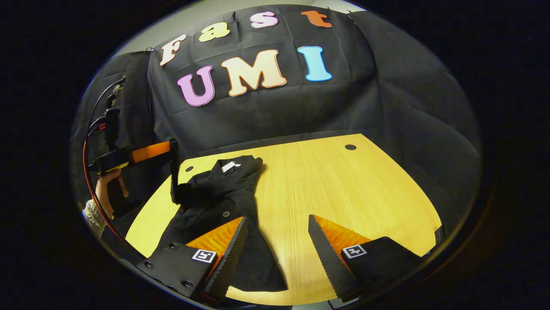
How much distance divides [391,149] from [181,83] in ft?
5.218

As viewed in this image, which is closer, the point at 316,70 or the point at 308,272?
the point at 308,272

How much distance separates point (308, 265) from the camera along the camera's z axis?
200 mm

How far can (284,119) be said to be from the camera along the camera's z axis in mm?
870

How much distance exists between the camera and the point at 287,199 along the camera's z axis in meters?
0.367

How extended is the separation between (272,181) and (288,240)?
0.225 metres

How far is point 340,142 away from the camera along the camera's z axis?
0.612 metres

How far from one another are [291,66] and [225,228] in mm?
993

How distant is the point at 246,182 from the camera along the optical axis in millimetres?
429

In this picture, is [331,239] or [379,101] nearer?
[331,239]

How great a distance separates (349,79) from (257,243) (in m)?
1.110

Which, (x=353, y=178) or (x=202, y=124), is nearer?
(x=353, y=178)

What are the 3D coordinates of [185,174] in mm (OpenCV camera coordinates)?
(-427, 35, 611)

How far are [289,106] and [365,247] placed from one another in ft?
3.002

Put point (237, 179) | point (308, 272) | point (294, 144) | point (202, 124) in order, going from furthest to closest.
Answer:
point (202, 124) → point (294, 144) → point (237, 179) → point (308, 272)

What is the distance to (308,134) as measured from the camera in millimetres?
933

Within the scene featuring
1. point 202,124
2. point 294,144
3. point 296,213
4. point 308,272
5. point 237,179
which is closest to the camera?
point 308,272

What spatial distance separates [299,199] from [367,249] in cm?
30.1

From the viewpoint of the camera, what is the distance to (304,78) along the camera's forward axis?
0.718m

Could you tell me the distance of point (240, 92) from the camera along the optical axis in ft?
2.465

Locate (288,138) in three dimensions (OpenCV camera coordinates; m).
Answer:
(0.115, -0.228, 0.943)

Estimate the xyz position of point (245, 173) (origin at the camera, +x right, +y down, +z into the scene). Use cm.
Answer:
(-8.3, 1.8, 45.2)

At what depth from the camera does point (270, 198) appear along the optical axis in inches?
15.10
